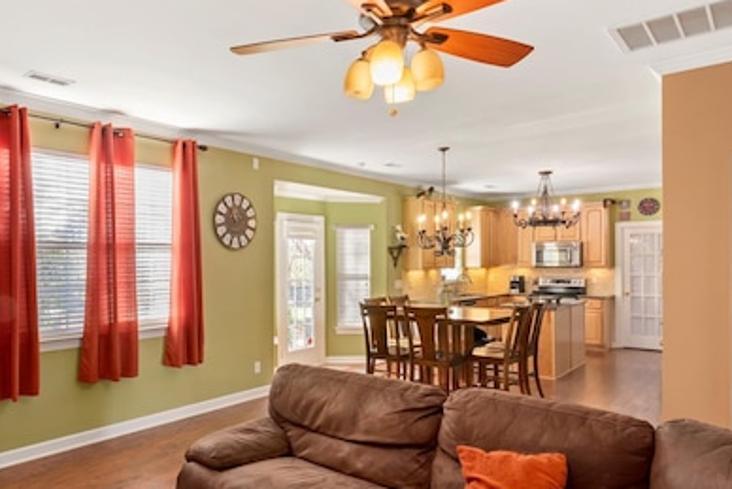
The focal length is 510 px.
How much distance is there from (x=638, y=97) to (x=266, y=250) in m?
3.56

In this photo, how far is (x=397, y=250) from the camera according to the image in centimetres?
800

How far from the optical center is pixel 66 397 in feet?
12.1

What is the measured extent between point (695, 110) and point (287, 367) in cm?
297

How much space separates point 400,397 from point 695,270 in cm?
222

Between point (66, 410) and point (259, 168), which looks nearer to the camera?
point (66, 410)

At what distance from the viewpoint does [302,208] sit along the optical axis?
24.1 ft

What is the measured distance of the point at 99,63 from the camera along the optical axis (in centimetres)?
305

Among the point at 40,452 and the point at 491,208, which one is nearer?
the point at 40,452

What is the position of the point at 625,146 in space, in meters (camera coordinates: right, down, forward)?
(2.76, -1.05, 6.32)

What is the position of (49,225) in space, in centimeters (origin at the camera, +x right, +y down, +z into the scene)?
(-248, -15, 367)

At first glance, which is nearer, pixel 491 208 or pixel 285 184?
pixel 285 184

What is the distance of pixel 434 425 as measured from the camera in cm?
238

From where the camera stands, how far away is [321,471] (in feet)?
7.93

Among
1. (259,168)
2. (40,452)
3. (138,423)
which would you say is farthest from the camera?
(259,168)

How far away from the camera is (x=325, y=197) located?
24.4ft

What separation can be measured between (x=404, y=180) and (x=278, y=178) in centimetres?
276

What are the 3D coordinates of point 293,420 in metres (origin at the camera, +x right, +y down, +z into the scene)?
(-0.41, 0.97, 2.74)

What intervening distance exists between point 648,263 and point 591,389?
3.98m

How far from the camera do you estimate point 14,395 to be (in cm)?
322

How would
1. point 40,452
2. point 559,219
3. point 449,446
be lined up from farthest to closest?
point 559,219 → point 40,452 → point 449,446

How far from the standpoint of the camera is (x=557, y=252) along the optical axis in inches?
379

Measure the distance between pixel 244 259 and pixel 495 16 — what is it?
340 centimetres
